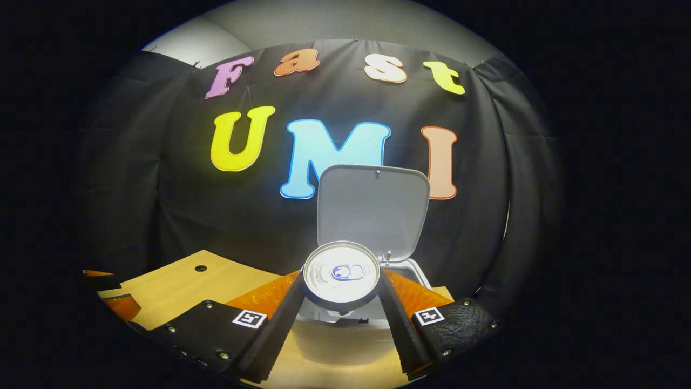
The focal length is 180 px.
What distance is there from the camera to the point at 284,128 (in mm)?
542

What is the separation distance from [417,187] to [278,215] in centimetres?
45.3

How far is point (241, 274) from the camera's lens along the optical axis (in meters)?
0.495

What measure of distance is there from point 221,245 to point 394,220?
2.274 feet

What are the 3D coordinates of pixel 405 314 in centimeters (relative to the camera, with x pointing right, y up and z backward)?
(3.6, -7.4, -7.2)

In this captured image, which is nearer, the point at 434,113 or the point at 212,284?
the point at 212,284

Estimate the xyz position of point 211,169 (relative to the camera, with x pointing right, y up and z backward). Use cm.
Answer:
(-54.1, 13.7, -55.4)

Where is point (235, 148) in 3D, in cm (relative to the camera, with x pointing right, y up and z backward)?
(-41.6, 22.1, -55.2)

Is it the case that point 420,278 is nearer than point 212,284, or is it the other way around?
point 420,278

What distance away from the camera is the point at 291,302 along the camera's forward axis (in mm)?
93

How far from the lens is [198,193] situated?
560 mm

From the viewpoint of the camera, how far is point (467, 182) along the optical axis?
1.743 feet

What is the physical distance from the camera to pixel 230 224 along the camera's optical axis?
1.873ft

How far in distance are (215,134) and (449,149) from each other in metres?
0.942

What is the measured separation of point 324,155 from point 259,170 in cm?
24.2

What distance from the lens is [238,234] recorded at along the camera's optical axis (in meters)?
0.573

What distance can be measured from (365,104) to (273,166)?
407mm

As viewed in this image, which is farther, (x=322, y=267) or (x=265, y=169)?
(x=265, y=169)

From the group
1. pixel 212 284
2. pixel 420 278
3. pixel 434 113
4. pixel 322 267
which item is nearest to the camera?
pixel 322 267

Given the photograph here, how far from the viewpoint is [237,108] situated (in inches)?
21.29

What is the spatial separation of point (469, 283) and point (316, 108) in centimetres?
107.1

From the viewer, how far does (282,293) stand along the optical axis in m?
0.097

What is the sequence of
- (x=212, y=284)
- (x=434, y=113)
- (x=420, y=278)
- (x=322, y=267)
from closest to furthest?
(x=322, y=267) → (x=420, y=278) → (x=212, y=284) → (x=434, y=113)
